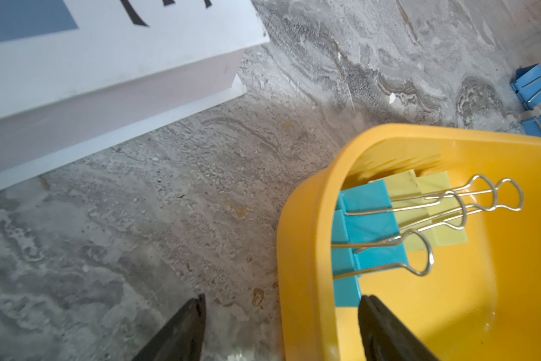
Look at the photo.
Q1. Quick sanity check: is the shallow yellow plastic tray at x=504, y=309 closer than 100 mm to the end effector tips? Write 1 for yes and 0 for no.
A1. 0

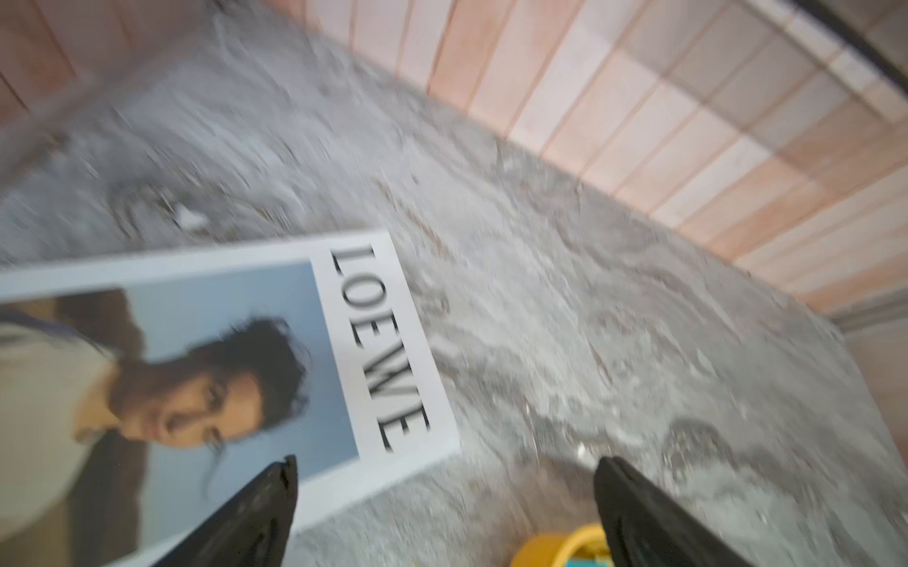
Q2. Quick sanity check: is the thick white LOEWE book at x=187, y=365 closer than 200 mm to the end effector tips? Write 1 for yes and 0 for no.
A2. 1

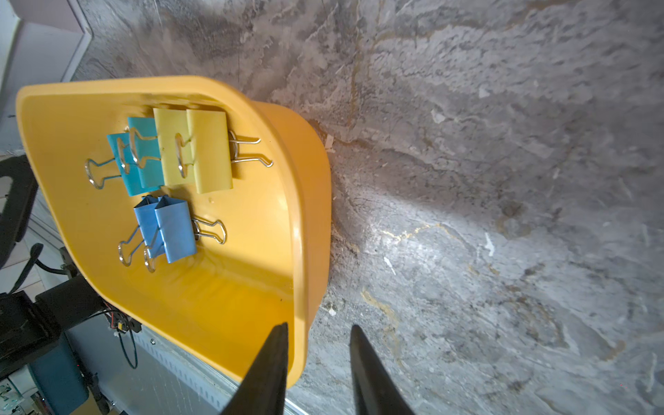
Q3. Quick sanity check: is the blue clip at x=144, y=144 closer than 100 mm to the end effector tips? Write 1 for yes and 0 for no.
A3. 0

